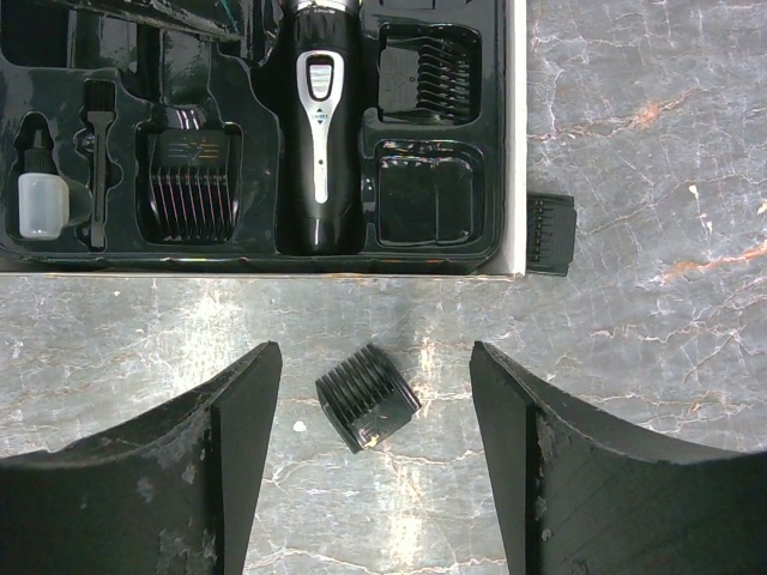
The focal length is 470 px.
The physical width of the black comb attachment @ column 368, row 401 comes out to 0.048 metres.
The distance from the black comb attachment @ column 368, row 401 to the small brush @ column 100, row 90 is 0.215 metres.
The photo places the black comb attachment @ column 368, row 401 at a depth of 0.274 metres.
